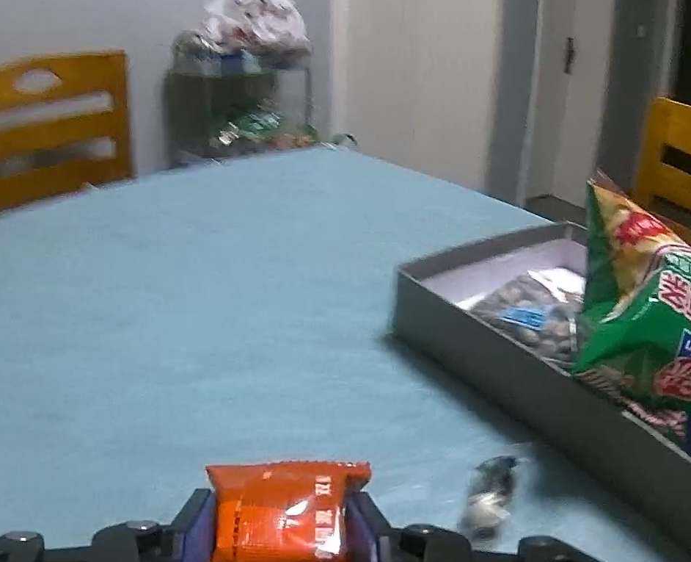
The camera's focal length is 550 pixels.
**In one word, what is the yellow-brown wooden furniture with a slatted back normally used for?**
Sitting

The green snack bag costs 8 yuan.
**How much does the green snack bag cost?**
8 yuan

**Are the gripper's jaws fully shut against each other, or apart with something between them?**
Apart, with something between them

**Farther one, the grey box seen at [474, 330] or the point at [302, 232]?**
point at [302, 232]

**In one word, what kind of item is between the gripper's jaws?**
Packet

